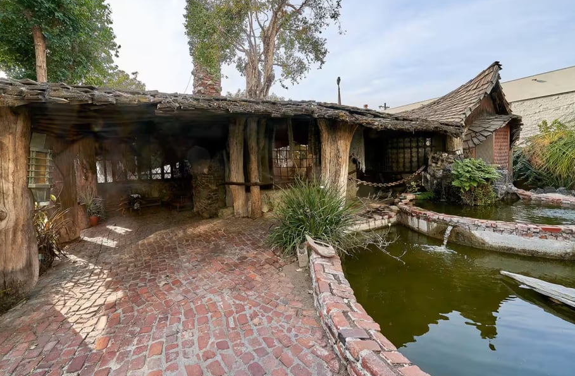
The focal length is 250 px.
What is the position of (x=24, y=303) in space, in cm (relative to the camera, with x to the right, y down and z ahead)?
(-330, 145, 298)

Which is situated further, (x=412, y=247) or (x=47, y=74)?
(x=47, y=74)

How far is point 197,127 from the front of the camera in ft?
23.3

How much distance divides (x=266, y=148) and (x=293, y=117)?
2326mm

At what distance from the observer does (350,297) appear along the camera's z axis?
8.76 ft

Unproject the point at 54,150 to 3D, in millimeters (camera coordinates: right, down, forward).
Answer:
(-4732, -773, 4800)

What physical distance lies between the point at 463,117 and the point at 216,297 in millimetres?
9130

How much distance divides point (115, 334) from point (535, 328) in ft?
15.9

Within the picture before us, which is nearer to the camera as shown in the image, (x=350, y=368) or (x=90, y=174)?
(x=350, y=368)

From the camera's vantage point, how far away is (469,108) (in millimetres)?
8501

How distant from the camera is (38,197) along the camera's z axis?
10.8 feet

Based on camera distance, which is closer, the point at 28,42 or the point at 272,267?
the point at 272,267

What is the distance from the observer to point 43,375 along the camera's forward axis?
1.96m

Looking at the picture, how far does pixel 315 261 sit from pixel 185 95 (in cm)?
325

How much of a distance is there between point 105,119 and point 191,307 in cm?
393

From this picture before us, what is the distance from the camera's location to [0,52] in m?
9.09

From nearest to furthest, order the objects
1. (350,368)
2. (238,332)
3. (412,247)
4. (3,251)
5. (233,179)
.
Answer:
(350,368)
(238,332)
(3,251)
(412,247)
(233,179)

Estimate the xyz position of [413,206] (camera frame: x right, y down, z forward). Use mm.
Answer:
(3584, 519, 7172)

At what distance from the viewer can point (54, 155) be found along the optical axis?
15.8ft

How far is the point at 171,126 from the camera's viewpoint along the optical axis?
256 inches

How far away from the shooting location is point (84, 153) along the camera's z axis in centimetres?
686

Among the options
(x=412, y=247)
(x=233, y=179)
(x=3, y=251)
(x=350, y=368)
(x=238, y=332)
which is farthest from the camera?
(x=233, y=179)

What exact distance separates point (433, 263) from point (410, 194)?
13.4ft
